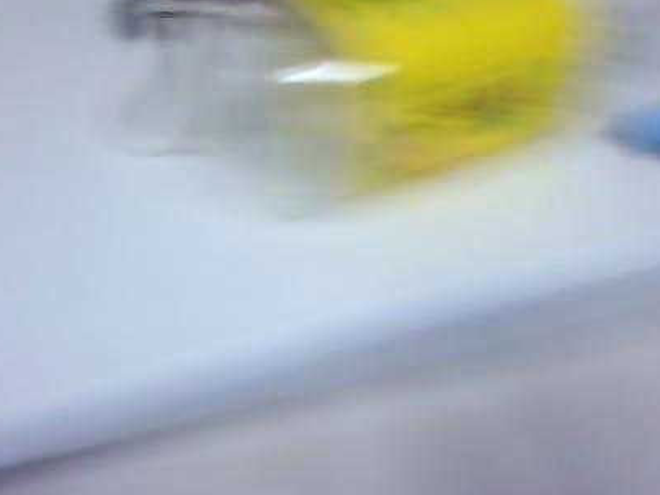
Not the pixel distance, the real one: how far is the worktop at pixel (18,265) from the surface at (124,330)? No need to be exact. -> About 4 cm.
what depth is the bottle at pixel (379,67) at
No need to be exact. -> About 20 cm.
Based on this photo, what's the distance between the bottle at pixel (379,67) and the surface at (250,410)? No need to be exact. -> About 12 cm.
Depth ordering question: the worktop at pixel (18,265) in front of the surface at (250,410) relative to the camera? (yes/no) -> Yes.
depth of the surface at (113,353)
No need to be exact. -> About 19 cm.
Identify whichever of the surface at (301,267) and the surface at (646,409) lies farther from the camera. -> The surface at (646,409).
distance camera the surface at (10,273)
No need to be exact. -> About 21 cm.
